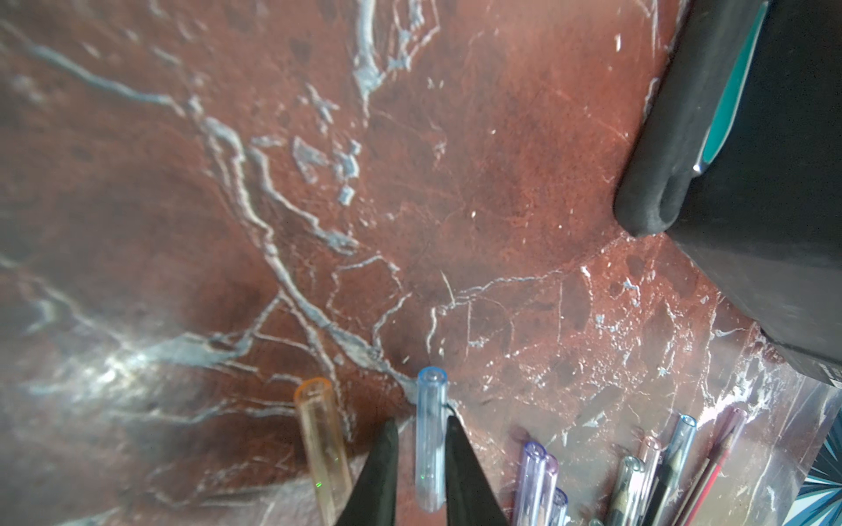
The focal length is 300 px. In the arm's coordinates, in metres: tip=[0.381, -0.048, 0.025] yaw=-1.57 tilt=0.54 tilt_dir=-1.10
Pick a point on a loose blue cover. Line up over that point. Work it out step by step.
Loose blue cover: at (431, 437)
Where the gripper would land: (419, 426)
Gap right in the image ≈ 0.004 m
Gap up in the image ≈ -0.004 m
Image right, in the arm's axes = (cos(yaw), sin(yaw)) = (cos(-1.57), sin(-1.57)) = (0.001, -1.000)
Image up, in the arm's axes = (-sin(yaw), cos(yaw)) = (1.000, 0.001)
Move = gap right * image right + gap up * image up = 0.004 * (0.001, -1.000) + (-0.004) * (1.000, 0.001) = (-0.004, -0.004) m
New position = tip + move = (0.381, -0.048) + (-0.004, -0.004) = (0.377, -0.052) m
Length of the move = sqrt((-0.004)^2 + (-0.004)^2) = 0.006 m
Already lined up (within 0.02 m)? 0.006 < 0.02, so yes
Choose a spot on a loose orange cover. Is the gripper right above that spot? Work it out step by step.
Loose orange cover: at (321, 437)
Where the gripper would land: (419, 426)
Gap right in the image ≈ -0.030 m
Gap up in the image ≈ 0.008 m (measured in the arm's xy plane; from this camera angle, the point appears below the landing spot)
Image right, in the arm's axes = (cos(yaw), sin(yaw)) = (cos(-1.57), sin(-1.57)) = (0.001, -1.000)
Image up, in the arm's axes = (-sin(yaw), cos(yaw)) = (1.000, 0.001)
Move = gap right * image right + gap up * image up = -0.030 * (0.001, -1.000) + 0.008 * (1.000, 0.001) = (0.008, 0.030) m
New position = tip + move = (0.381, -0.048) + (0.008, 0.030) = (0.389, -0.018) m
Length of the move = sqrt(0.008^2 + 0.030^2) = 0.031 m
Lined up (within 0.02 m)? 0.031 >= 0.02, so no
